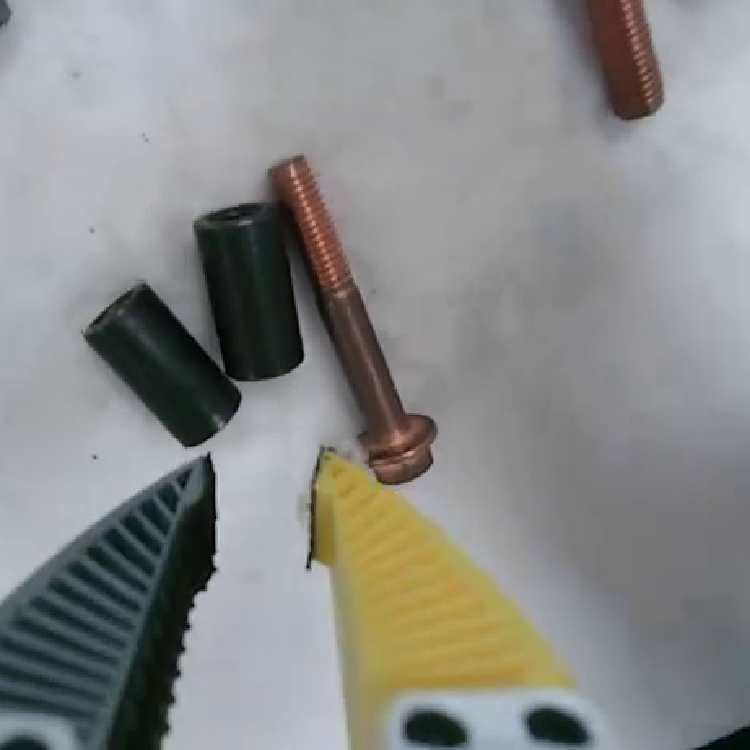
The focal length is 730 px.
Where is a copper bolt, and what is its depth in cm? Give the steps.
Pixel: (342, 319)
Endpoints: (299, 157), (414, 478)
Size in pixels = √((414 − 299)² + (478 − 157)²) = 341 px
Actual size ≈ 7.8 cm
Depth = focal length × actual size ÷ size in pixels = 730 × 7.8 ÷ 341 = 16.7 cm
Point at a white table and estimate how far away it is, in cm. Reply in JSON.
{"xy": [560, 293], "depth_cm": 16.6}
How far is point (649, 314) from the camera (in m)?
0.17
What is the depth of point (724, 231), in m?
0.16
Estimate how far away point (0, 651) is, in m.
0.09
